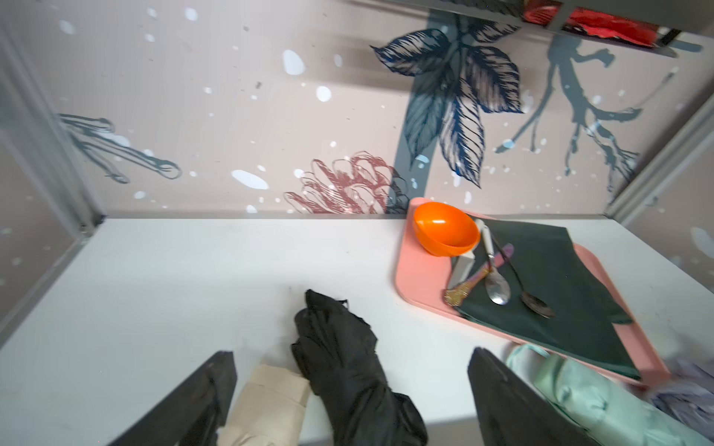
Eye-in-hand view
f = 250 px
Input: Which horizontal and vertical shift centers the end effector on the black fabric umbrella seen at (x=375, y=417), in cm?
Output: Aiming the tool tip at the black fabric umbrella seen at (x=375, y=417) without moving forward requires 2 centimeters to the right and 15 centimeters down.
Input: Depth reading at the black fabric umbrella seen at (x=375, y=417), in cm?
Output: Measured from the camera, the black fabric umbrella seen at (x=375, y=417) is 21 centimeters away.
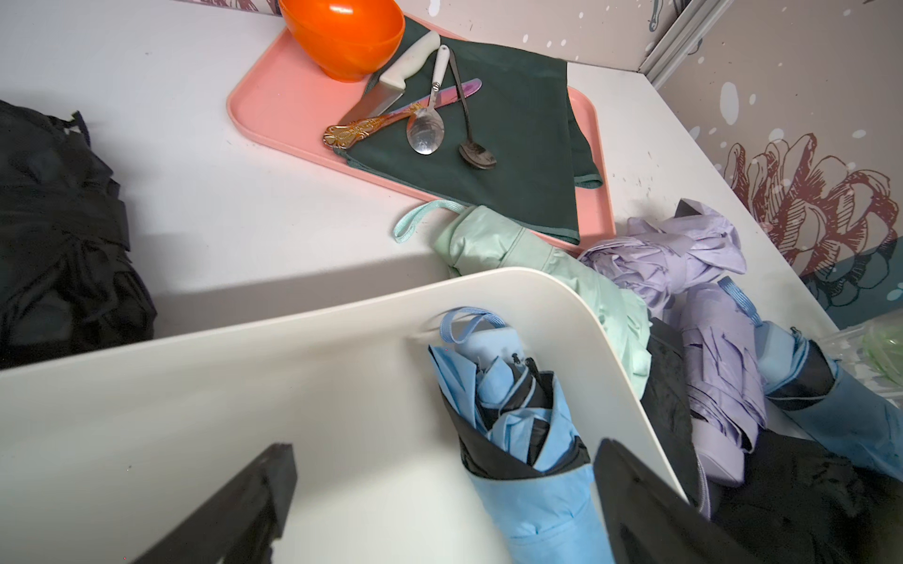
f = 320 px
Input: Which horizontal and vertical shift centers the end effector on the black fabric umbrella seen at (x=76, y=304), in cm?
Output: Aiming the tool tip at the black fabric umbrella seen at (x=76, y=304) without moving forward requires 16 centimeters to the left and 2 centimeters up.
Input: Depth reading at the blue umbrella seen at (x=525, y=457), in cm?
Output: Measured from the camera, the blue umbrella seen at (x=525, y=457) is 16 centimeters away.
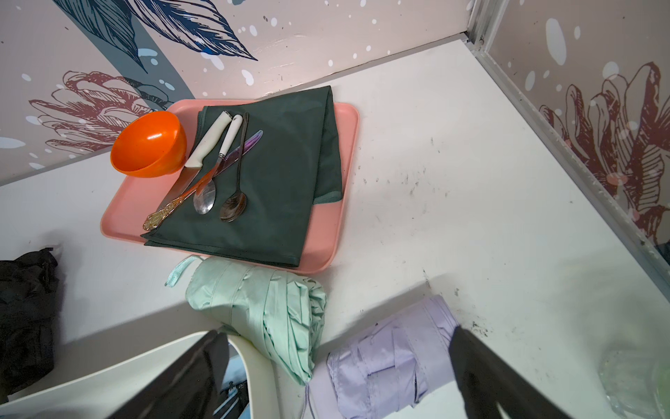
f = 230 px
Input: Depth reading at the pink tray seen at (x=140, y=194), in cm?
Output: Measured from the camera, the pink tray seen at (x=140, y=194) is 39 centimeters away.
